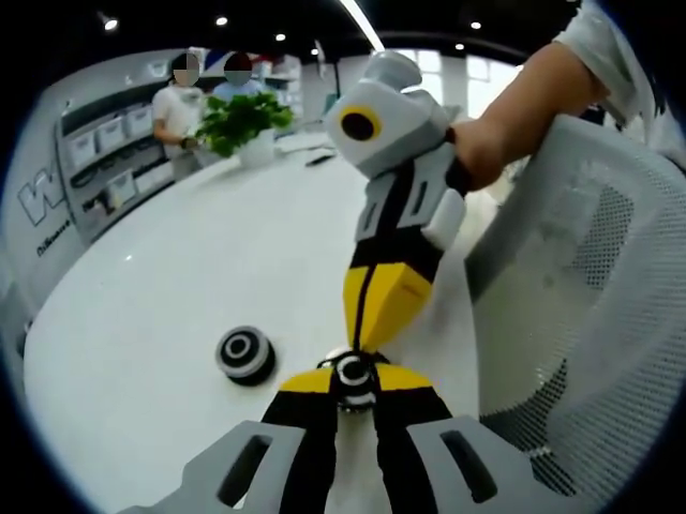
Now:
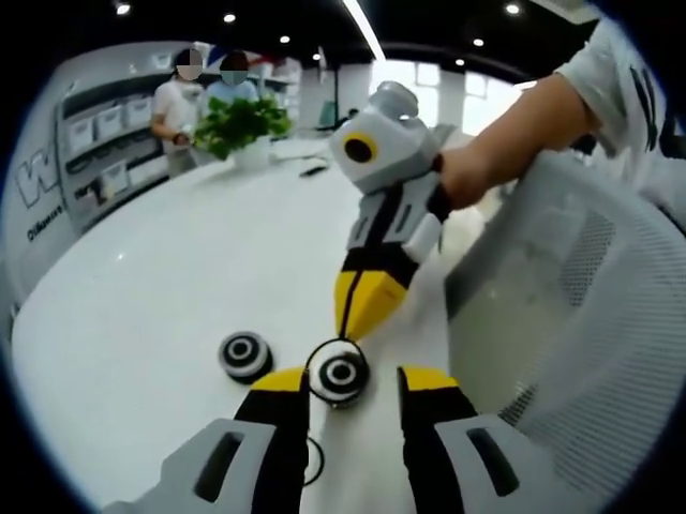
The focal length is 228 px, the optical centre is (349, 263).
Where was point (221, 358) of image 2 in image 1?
[218, 357]
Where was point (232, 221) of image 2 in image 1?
[236, 214]
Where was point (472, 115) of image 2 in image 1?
[476, 98]
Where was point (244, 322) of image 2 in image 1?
[246, 317]
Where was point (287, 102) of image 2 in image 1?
[290, 98]
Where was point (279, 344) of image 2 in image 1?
[283, 339]
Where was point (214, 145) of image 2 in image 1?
[217, 143]
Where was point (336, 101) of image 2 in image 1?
[338, 93]
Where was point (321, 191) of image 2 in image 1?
[328, 180]
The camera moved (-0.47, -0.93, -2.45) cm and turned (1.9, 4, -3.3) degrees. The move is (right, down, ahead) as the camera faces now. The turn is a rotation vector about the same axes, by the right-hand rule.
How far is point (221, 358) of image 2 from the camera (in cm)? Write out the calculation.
Match in image 1: (218, 357)
Lens distortion: too large to triangulate
Estimated depth ≈ 14.6 cm
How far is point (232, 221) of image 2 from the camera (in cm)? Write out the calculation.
Match in image 1: (236, 214)
Lens distortion: too large to triangulate
Estimated depth ≈ 38.3 cm
